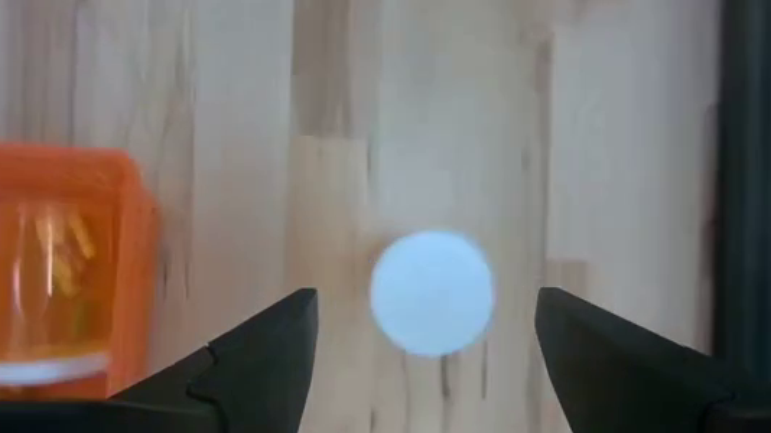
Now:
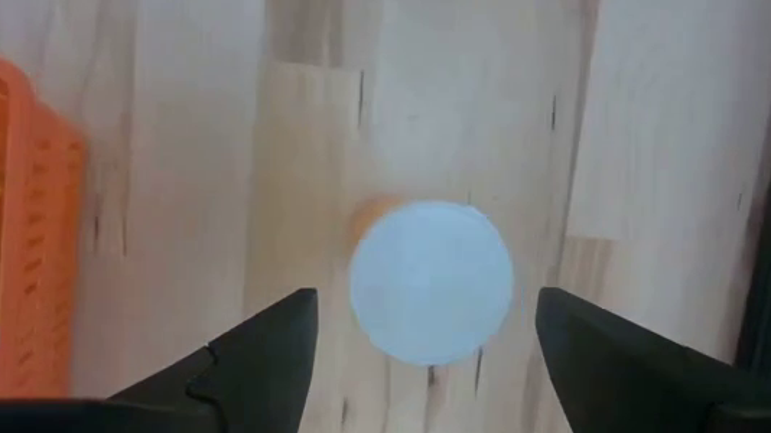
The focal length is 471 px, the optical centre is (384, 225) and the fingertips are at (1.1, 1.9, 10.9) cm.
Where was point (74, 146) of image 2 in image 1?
[152, 211]
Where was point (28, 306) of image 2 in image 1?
[126, 341]
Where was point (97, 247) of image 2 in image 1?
[166, 294]
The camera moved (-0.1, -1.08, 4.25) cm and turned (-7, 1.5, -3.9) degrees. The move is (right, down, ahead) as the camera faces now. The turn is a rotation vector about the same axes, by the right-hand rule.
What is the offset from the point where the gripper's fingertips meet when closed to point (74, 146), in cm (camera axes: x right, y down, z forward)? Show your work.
Match in image 1: (152, 211)
Lens distortion: small
Corrected for the turn = (152, 211) rotated by (7, -1.5, 3.9) degrees = (137, 136)
Disparity in x = 137 − 74 = 63 px
Pixels from centre = 137 − 384 = -247 px
Depth = (focal length × move right − pixels from centre × move ahead) / disparity = (471 × (-0.1) − (-247) × 4.25) / 63 = (-47.1 − (-1049.75)) / 63 = 1002.65 / 63 = 15.9 cm
Right of the camera = (x − centre x) × depth / focal length = (74 − 384) × 15.9 / 471 = -10.5 cm
Down from the camera = (y − centre y) × depth / focal length = (146 − 225) × 15.9 / 471 = -2.7 cm
From the fingertips = (right, down, depth) − fingertips = (-10.5, -2.7, 15.9) − (1.1, 1.9, 10.9) = (-11.6, -4.6, 5.0) cm
Between the fingers? no
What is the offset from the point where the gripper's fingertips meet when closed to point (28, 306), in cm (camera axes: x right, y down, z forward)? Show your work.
Match in image 1: (126, 341)
Lens distortion: small
Corrected for the turn = (126, 341) rotated by (7, -1.5, 3.9) degrees = (110, 265)
Disparity in x = 110 − 28 = 82 px
Pixels from centre = 110 − 384 = -274 px
Depth = (focal length × move right − pixels from centre × move ahead) / disparity = (471 × (-0.1) − (-274) × 4.25) / 82 = (-47.1 − (-1164.5)) / 82 = 1117.4 / 82 = 13.6 cm
Right of the camera ≈ -10.5 cm
Down from the camera ≈ 2.4 cm
From the fingertips = (right, down, depth) − fingertips = (-10.5, 2.4, 13.6) − (1.1, 1.9, 10.9) = (-11.6, 0.5, 2.7) cm
Between the fingers? no
